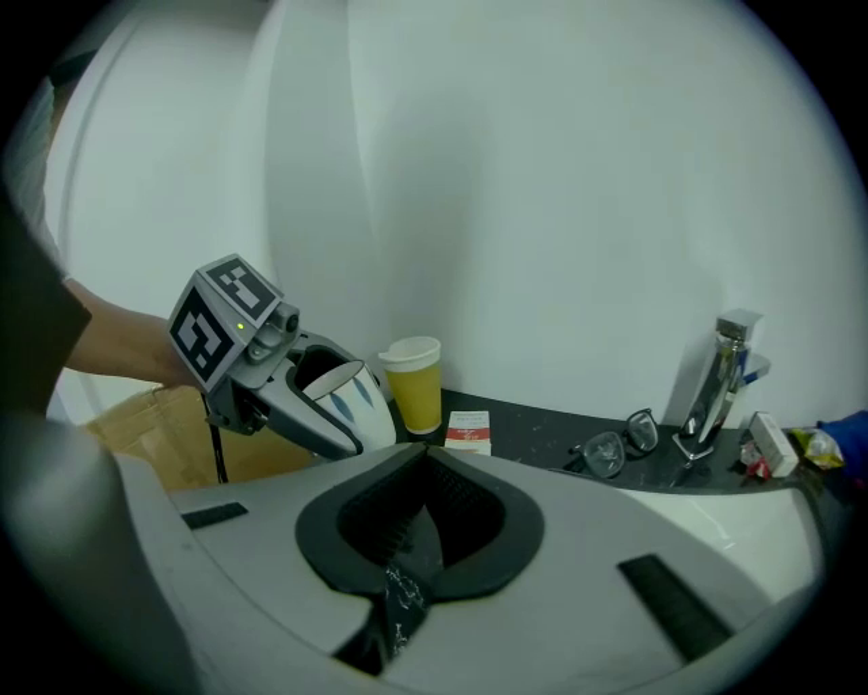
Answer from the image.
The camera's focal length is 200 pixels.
the cup at (411, 363) width estimate: 0.066 meters
depth reading for the cup at (411, 363): 0.246 meters
the cup at (411, 363) measured length: 0.142 meters
